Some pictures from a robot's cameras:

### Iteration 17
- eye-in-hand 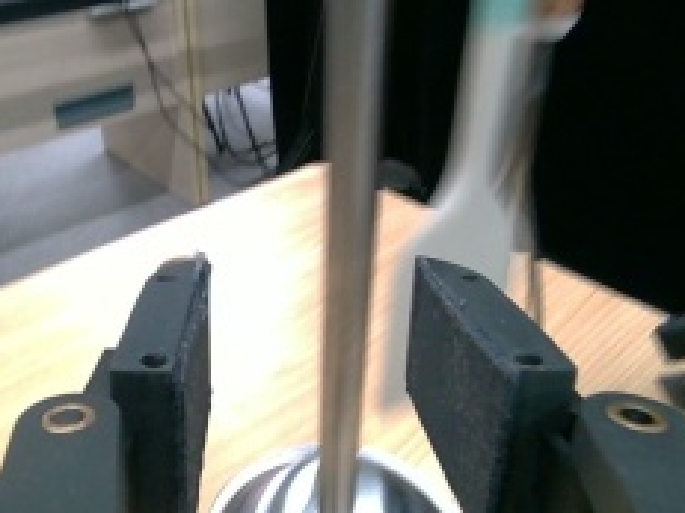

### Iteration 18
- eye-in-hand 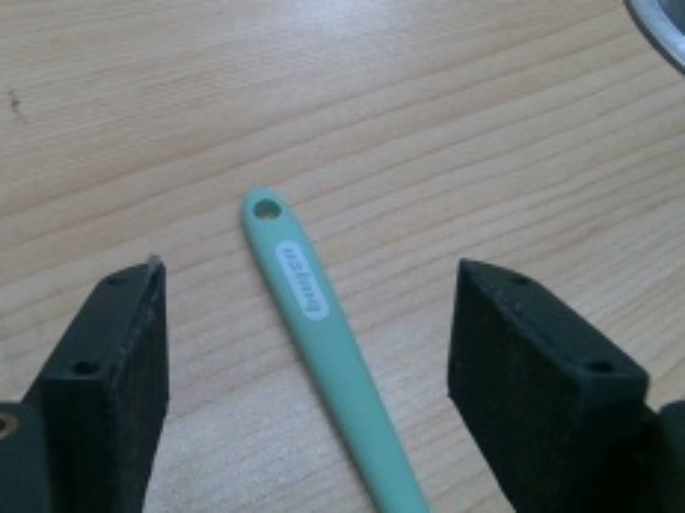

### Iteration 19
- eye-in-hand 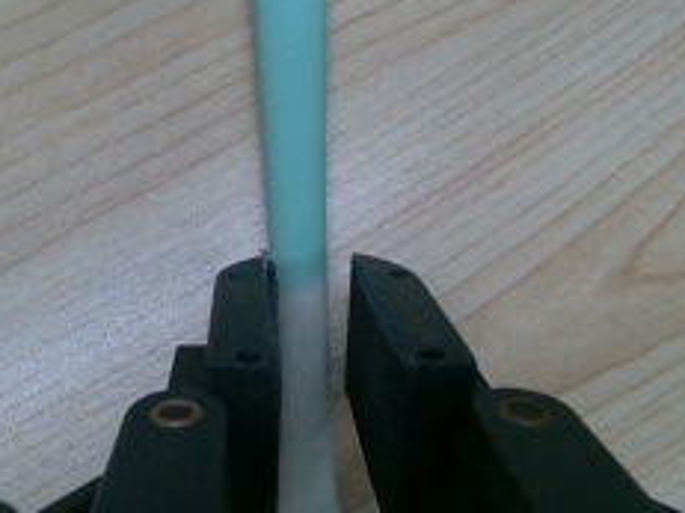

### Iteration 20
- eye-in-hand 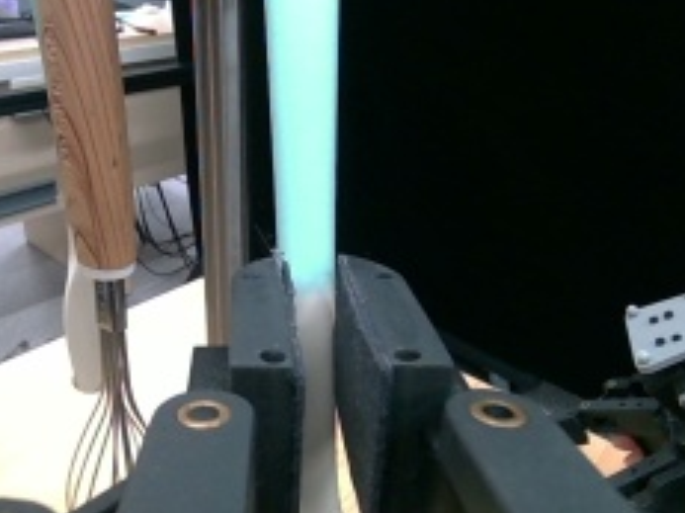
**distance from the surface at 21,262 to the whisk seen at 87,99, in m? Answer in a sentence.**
The whisk seen at 87,99 lies at a distance from the surface at 21,262 of about 1.96 m.

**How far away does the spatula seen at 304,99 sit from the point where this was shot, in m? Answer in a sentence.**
Looking through the camera, the spatula seen at 304,99 is about 0.10 m away.

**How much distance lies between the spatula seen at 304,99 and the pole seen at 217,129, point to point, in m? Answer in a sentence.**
The distance from the spatula seen at 304,99 to the pole seen at 217,129 is 0.13 m.

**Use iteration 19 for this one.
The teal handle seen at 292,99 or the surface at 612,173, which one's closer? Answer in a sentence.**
Between the surface at 612,173 and the teal handle seen at 292,99, the lens is nearest to the teal handle seen at 292,99.

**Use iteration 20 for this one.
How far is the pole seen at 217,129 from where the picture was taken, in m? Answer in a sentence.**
The pole seen at 217,129 lies at roughly 0.22 m from the camera.

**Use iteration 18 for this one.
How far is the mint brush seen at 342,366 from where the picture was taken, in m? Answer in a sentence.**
From the lens, the mint brush seen at 342,366 is about 0.16 m away.

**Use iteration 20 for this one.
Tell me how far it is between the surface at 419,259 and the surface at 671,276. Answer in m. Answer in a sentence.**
As the crow flies, the surface at 419,259 to the surface at 671,276 is 0.50 m.

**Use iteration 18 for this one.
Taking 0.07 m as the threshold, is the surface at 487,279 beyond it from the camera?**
yep

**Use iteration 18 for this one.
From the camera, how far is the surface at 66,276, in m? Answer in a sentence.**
Seen from the camera, the surface at 66,276 lies at a depth of 0.16 m.

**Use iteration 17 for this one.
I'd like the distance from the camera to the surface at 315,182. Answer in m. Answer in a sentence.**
The surface at 315,182 has a depth from the camera of 0.71 m.

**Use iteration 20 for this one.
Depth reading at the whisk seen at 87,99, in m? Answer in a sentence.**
The whisk seen at 87,99 has a depth from the camera of 0.16 m.

